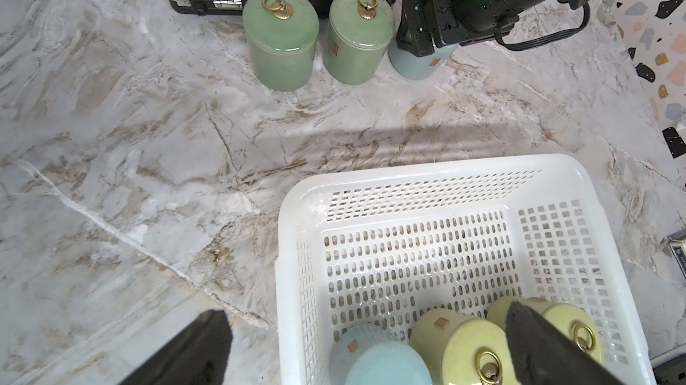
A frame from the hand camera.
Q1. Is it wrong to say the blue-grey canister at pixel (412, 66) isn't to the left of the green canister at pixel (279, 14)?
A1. no

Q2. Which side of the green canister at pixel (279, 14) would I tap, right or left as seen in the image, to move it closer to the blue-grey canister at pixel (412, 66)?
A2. left

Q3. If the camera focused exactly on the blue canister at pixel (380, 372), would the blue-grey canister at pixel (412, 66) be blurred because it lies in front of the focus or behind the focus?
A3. behind the focus

